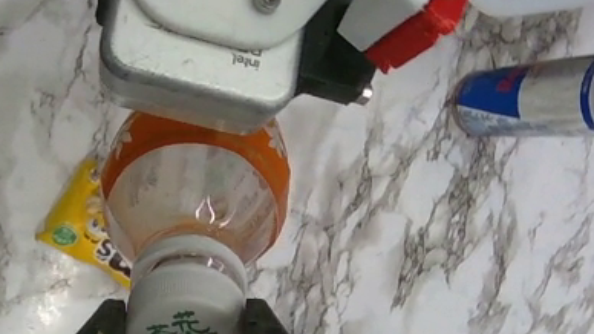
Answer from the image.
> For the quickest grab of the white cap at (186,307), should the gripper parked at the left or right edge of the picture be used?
Left
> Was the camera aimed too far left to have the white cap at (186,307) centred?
No
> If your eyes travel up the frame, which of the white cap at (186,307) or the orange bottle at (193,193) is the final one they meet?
The orange bottle
